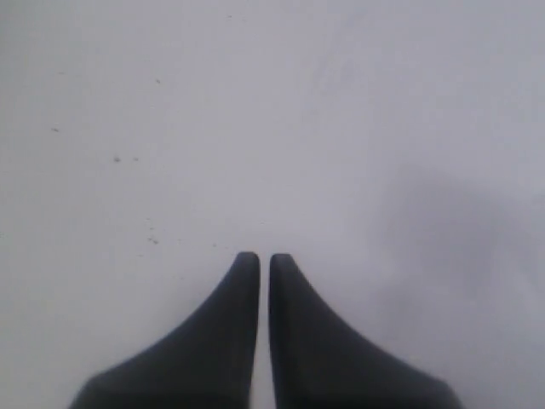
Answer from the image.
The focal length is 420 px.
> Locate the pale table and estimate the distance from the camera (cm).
256,102, 63.7 centimeters
